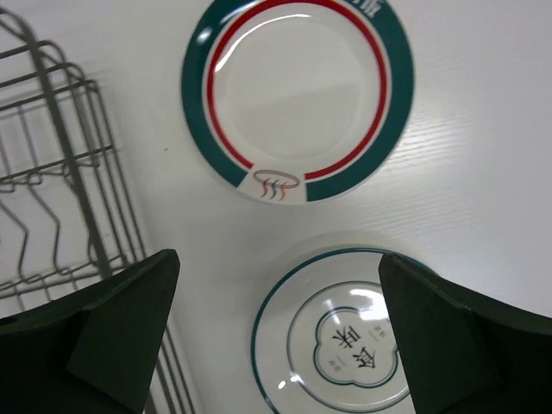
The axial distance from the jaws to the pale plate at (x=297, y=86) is 7.9 in.
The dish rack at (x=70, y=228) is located 11.1 in from the end effector's fingertips.
